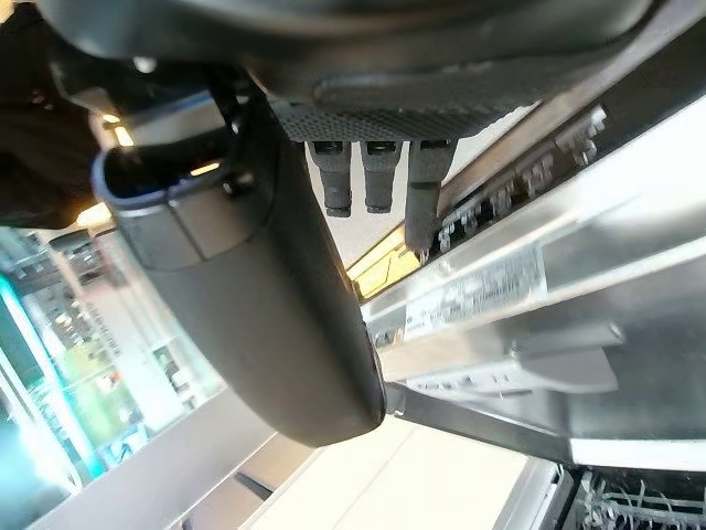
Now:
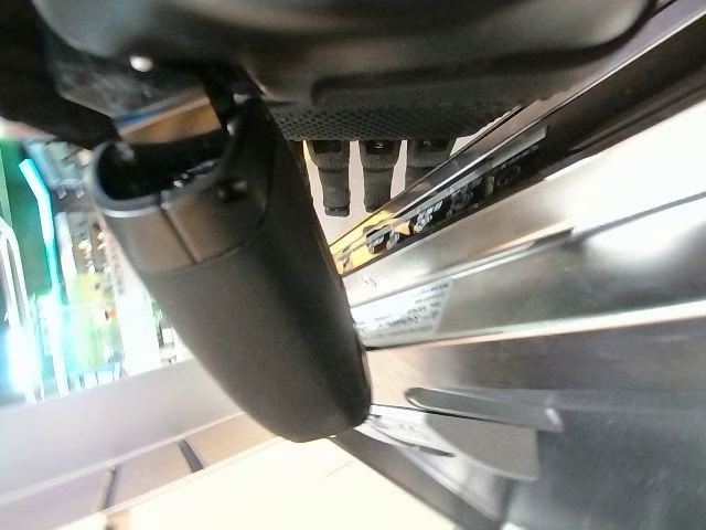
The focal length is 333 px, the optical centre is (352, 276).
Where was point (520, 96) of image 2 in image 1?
on the gripper
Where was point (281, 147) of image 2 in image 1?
on the gripper
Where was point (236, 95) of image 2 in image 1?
on the gripper
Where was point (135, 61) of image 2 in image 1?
on the gripper
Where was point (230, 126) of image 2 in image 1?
on the gripper
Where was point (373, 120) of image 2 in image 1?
on the gripper
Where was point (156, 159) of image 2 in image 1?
on the gripper
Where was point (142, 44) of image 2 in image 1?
on the gripper
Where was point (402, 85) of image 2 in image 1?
on the gripper
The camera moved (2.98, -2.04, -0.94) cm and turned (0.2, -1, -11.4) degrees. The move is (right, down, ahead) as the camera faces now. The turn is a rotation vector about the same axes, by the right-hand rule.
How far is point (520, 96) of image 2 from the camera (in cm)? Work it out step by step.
In image 1: it moves with the camera, so can't triangulate
Depth by eye ≈ 6.2 cm
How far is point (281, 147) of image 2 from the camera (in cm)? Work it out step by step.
In image 1: it moves with the camera, so can't triangulate
Depth by eye ≈ 6.0 cm
